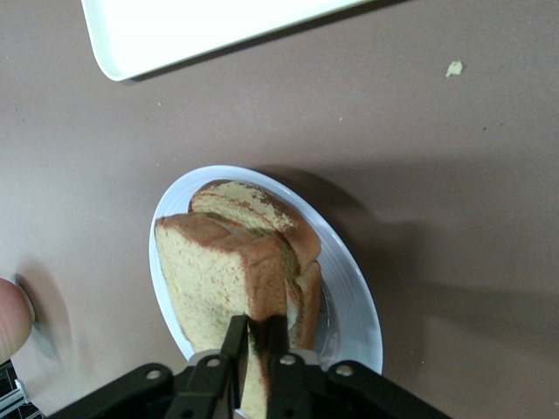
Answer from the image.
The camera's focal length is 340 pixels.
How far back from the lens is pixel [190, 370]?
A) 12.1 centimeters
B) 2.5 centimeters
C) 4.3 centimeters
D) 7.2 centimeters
A)

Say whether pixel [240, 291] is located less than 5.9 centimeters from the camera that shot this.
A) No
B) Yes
A)

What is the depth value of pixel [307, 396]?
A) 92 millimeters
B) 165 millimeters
A)

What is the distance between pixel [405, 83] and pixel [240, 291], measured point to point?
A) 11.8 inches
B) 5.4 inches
B)

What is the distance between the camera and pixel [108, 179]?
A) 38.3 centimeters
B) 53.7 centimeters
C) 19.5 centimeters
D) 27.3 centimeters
A)

